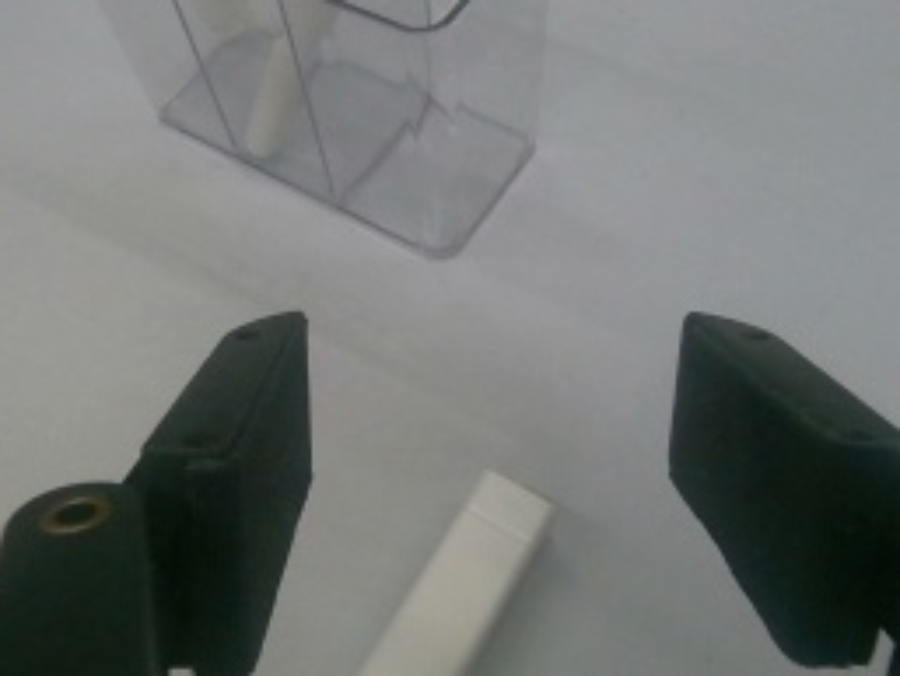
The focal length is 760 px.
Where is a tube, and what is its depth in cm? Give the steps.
Position in the image: (442, 628)
Edges: (405, 601), (482, 650)
Span in pixels = sqrt((482 - 405)^2 + (650 - 601)^2) = 91 px
Real span: about 1.9 cm
Depth = focal length * real span / span in pixels = 760 * 1.9 / 91 = 15.9 cm
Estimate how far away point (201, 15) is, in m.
0.204
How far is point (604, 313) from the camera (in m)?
0.224
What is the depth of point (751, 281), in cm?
22.5
